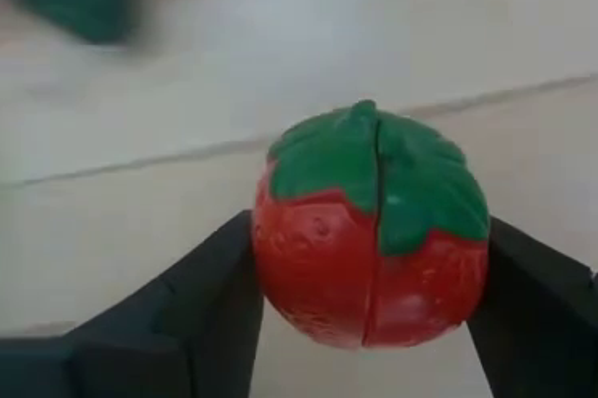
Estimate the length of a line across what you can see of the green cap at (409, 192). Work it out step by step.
Physical span ≈ 3.7 cm
Endpoints: (289, 129), (487, 233)
Span in the image = √((487 - 289)² + (233 - 129)²) = 224 px
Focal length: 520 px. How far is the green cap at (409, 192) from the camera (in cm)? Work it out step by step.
Distance from the camera = focal length × physical span / span in the image = 520 × 3.7 / 224 = 8.6 cm
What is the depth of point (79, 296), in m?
0.155
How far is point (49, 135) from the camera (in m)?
0.156
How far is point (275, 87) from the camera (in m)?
0.148
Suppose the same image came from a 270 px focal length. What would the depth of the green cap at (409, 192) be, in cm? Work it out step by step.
Distance from the camera = focal length × physical span / span in the image = 270 × 3.7 / 224 = 4.5 cm
